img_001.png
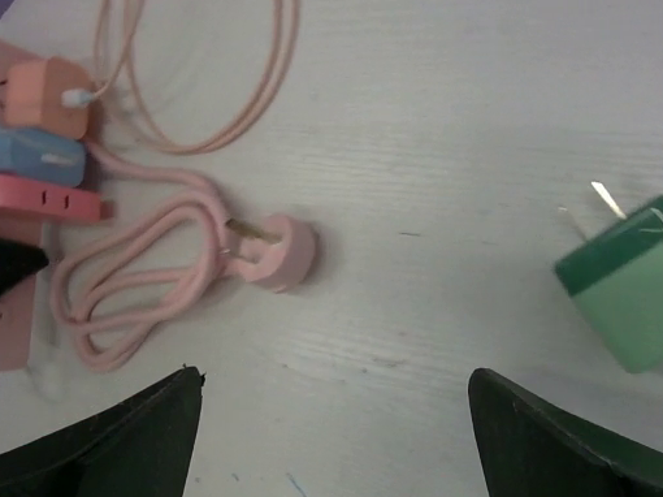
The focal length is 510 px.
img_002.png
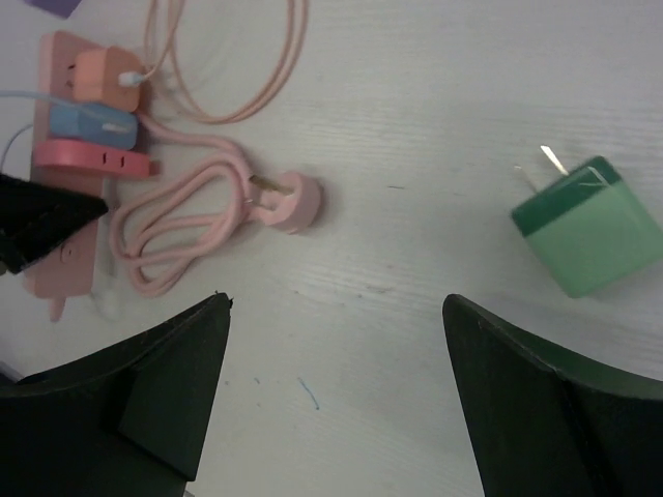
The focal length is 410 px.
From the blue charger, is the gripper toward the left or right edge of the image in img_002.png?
right
